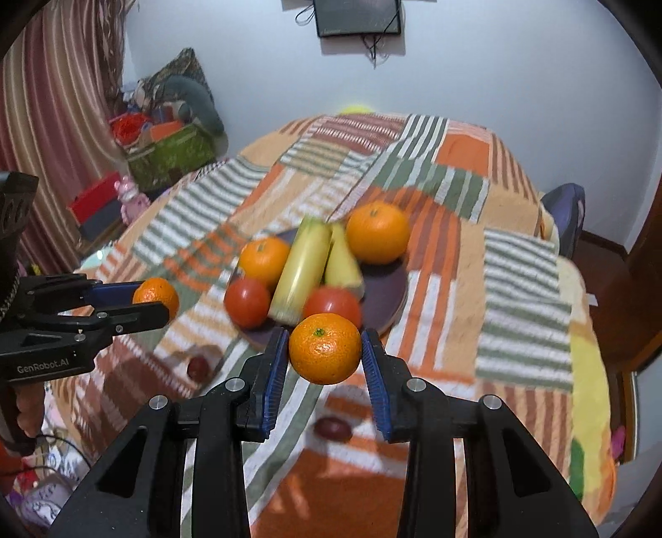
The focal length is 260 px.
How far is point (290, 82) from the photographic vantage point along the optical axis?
1.129 meters

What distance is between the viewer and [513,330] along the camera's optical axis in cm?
21.0

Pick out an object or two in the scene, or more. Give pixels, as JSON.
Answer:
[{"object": "striped curtain", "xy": [50, 114]}, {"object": "small dark screen", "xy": [356, 15]}]

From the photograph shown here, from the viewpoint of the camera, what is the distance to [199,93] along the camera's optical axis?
3.762 ft

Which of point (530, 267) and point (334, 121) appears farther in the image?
point (334, 121)

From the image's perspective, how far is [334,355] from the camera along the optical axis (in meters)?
0.105

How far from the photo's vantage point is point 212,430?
0.055 metres

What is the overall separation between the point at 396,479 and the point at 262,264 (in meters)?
0.227

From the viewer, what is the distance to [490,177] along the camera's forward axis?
42.1 cm

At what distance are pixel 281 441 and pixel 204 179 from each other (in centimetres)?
45.2

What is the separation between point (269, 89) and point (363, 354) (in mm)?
1541

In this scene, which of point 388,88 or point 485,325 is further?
point 388,88

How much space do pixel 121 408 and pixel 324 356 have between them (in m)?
0.237

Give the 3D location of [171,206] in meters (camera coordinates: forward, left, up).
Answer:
(0.390, 0.284, 0.114)

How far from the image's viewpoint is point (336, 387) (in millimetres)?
191

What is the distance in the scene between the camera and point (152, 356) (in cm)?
21.9

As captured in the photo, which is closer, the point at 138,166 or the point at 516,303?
the point at 516,303

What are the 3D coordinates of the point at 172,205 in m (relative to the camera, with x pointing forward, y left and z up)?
(0.391, 0.283, 0.115)
